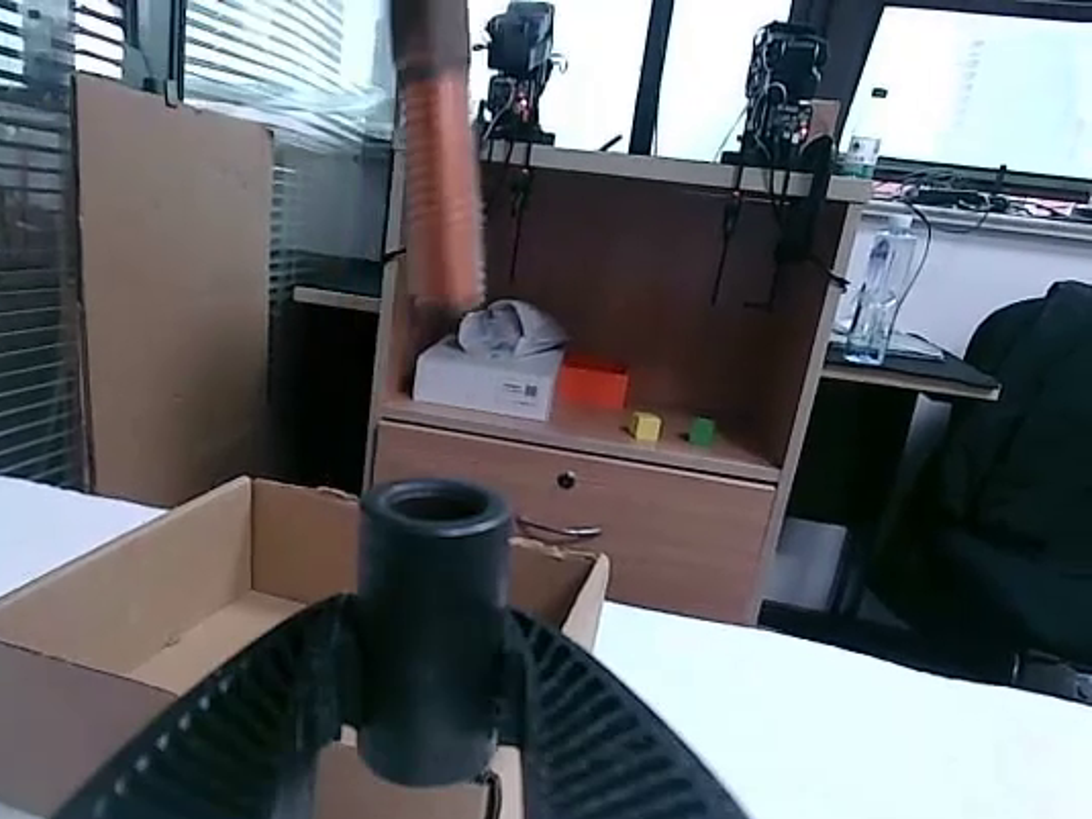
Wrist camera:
The width across the upright black sleeve works out to 2.0 centimetres.
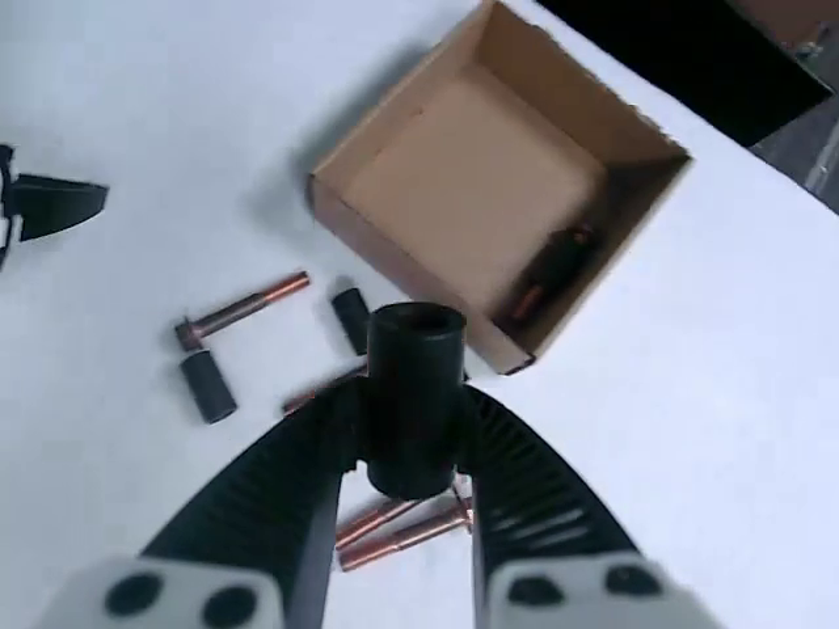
The width across the held sleeve works out to 2.2 centimetres.
